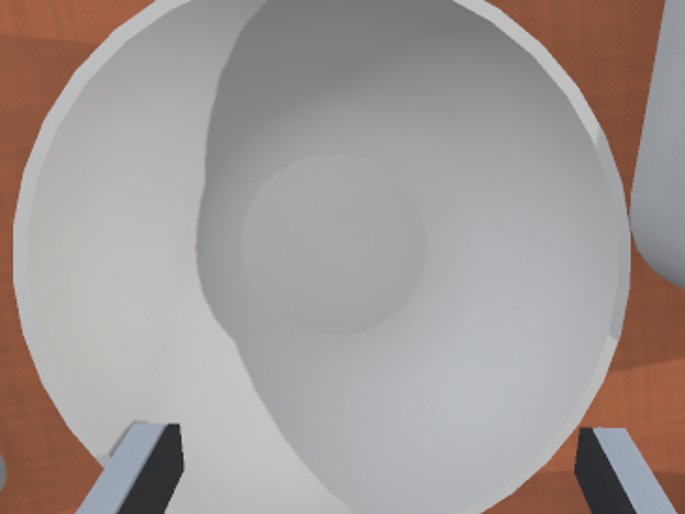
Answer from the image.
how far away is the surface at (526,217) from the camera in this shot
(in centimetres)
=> 17.1 cm from the camera.
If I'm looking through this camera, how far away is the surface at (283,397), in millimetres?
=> The surface at (283,397) sits about 190 mm away.
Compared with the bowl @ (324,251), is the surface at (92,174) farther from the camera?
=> nope
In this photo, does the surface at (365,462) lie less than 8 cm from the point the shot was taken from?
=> nope
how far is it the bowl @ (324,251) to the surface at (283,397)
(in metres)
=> It comes to 0.044 m.
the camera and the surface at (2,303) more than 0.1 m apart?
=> yep
